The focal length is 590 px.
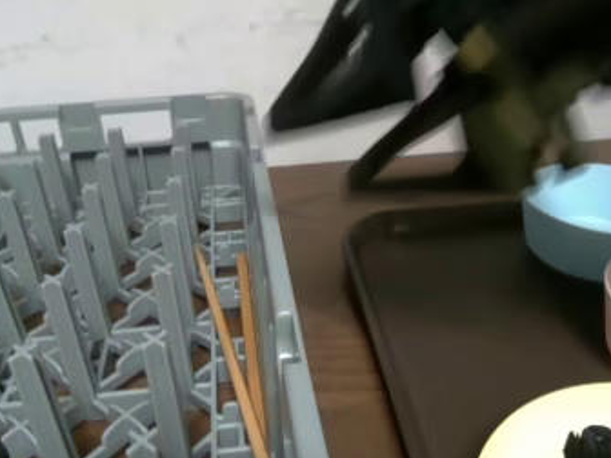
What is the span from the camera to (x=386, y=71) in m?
0.20

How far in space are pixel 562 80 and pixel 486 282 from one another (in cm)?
23.6

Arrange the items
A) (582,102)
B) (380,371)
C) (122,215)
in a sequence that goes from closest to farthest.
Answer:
(380,371) < (122,215) < (582,102)

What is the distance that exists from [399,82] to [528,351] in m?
0.23

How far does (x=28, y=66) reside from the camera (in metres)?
0.55

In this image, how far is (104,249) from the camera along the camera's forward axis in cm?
40.1

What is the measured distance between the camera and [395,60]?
0.20m

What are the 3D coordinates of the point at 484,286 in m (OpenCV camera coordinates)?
(0.126, 0.041, 0.420)

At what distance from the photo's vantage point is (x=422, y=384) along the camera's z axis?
0.34 meters

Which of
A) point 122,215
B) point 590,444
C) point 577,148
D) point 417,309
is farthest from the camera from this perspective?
point 122,215

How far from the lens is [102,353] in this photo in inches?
13.95

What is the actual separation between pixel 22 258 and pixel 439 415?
28.5cm

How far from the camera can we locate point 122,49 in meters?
0.55

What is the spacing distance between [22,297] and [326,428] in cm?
23.2

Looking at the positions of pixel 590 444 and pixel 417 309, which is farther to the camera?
pixel 417 309

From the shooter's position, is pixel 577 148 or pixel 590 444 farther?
pixel 577 148

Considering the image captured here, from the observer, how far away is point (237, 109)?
48.9 cm

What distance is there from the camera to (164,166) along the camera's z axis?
0.49m

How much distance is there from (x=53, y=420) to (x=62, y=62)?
39.9 centimetres

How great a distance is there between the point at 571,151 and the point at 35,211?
1.204ft

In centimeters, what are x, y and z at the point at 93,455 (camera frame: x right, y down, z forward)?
(-10.7, 11.4, 28.8)

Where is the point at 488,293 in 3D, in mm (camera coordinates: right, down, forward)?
(126, 45, 413)
